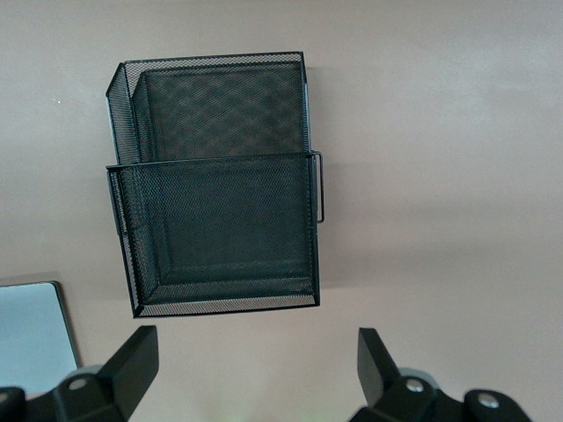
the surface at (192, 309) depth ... 447mm.
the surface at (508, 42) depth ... 520mm.
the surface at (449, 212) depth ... 575mm.
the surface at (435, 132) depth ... 547mm.
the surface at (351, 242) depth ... 583mm.
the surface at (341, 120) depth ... 541mm.
